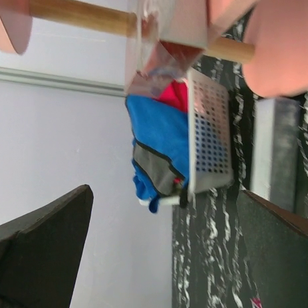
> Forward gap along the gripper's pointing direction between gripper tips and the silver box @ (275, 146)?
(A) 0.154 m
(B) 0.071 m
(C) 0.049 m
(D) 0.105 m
(A)
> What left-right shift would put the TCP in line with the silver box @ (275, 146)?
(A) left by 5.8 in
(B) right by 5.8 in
(B)
